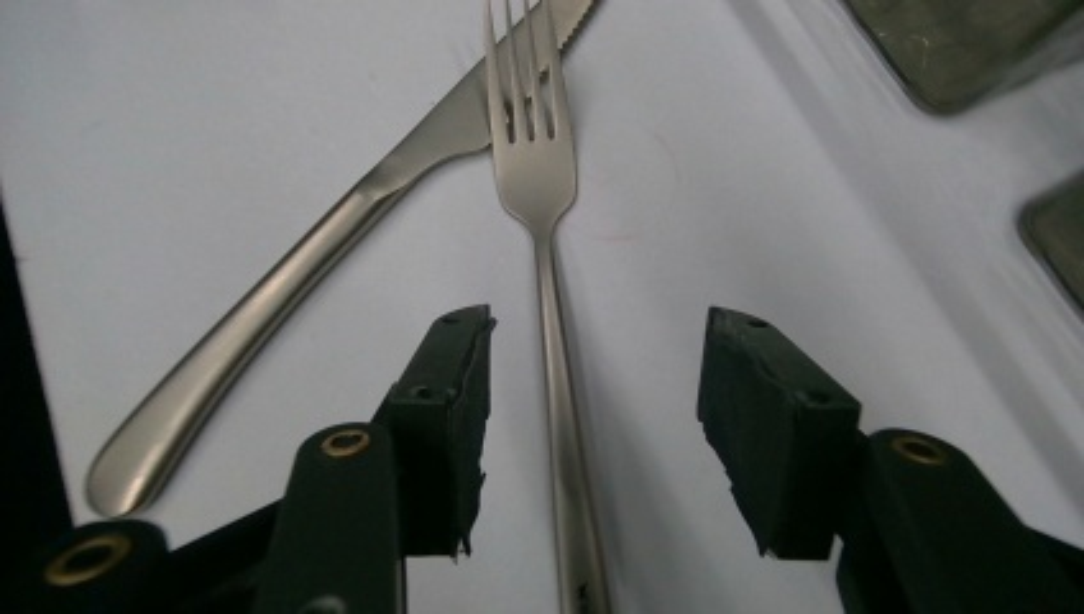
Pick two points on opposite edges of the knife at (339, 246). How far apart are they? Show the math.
Real span ≈ 15.1 cm
Opposite edges: (93, 508), (485, 93)
Span in pixels = √((485 − 93)² + (508 − 93)²) = 571 px
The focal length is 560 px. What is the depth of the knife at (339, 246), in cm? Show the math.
Distance = focal length × real span ÷ span in pixels = 560 × 15.1 ÷ 571 = 14.8 cm
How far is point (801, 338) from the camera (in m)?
0.145
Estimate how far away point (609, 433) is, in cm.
14.1
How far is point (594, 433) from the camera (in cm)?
14.1
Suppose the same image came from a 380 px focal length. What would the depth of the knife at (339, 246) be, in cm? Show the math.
Distance = focal length × real span ÷ span in pixels = 380 × 15.1 ÷ 571 = 10.0 cm
